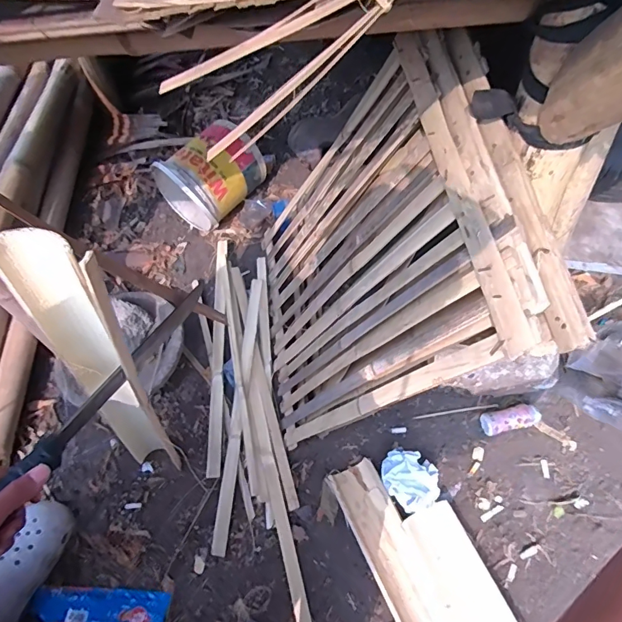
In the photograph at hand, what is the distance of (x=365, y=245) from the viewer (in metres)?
0.615

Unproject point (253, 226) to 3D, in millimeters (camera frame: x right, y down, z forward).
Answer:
(-136, -198, 1008)

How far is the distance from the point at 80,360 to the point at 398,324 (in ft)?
1.262

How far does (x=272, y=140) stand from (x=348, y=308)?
28.31 inches

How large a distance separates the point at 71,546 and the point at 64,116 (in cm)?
100.5

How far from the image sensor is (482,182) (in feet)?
1.485

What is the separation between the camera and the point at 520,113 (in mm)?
450

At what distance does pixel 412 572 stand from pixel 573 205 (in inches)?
22.63

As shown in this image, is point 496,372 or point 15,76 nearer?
point 496,372

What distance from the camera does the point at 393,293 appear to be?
545mm

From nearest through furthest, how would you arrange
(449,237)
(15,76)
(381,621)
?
(449,237) < (381,621) < (15,76)

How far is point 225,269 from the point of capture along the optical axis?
92.8 centimetres

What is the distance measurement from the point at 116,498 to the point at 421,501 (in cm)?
51.2

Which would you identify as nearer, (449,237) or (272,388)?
(449,237)

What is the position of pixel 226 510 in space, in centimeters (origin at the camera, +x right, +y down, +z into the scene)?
(-14.0, 33.2, 71.7)

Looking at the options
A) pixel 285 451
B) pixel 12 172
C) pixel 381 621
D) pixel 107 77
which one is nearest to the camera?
pixel 381 621

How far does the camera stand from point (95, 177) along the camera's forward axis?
1120mm

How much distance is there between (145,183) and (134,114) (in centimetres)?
28.3

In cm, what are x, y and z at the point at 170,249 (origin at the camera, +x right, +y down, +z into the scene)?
(-32.8, -14.2, 100.1)

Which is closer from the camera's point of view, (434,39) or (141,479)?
(434,39)

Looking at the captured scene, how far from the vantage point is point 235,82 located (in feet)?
4.399

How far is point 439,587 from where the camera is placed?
62.9cm

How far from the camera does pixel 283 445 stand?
742 millimetres
